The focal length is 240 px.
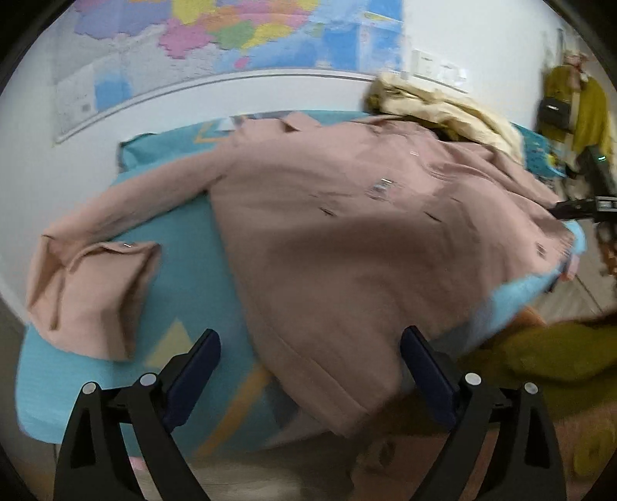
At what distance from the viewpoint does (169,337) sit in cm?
11.7

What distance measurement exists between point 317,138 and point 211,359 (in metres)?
0.287

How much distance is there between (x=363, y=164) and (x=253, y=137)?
0.522 ft

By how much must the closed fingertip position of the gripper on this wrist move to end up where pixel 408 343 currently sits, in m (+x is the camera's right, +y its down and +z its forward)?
(0.046, 0.000, -0.035)

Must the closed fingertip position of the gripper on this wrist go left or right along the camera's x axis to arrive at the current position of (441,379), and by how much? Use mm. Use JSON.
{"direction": "right", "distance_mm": 48}

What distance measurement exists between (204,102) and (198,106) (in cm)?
1.6

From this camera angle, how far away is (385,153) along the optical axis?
282mm

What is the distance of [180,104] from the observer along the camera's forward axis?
0.370 m

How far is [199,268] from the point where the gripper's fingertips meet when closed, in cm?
8.8

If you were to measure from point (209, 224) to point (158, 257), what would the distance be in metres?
0.056

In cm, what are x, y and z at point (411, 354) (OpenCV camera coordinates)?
(4.6, 3.9, 9.2)

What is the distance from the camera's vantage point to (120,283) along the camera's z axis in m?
0.110

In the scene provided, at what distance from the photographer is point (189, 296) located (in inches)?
5.49

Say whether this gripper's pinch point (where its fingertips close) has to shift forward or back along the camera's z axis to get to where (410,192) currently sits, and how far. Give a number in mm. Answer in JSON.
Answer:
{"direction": "forward", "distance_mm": 93}

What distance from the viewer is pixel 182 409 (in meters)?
0.066

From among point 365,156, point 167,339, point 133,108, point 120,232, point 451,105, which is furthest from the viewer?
point 451,105

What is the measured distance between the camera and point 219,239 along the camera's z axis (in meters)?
0.178

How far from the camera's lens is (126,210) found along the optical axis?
16.6cm

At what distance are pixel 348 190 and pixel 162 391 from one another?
0.207 metres

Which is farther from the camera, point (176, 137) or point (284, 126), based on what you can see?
point (176, 137)

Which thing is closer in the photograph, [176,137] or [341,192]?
[341,192]

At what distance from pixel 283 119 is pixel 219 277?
1.156ft

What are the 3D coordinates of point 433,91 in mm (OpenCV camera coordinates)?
(302, -422, 393)

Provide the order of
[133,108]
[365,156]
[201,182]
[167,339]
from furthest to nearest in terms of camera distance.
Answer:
[133,108]
[365,156]
[201,182]
[167,339]

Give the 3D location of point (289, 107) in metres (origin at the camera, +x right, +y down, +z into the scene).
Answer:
(-0.042, -0.366, 0.457)

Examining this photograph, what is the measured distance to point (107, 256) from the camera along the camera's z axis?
0.132 meters

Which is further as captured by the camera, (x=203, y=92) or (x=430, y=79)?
(x=430, y=79)
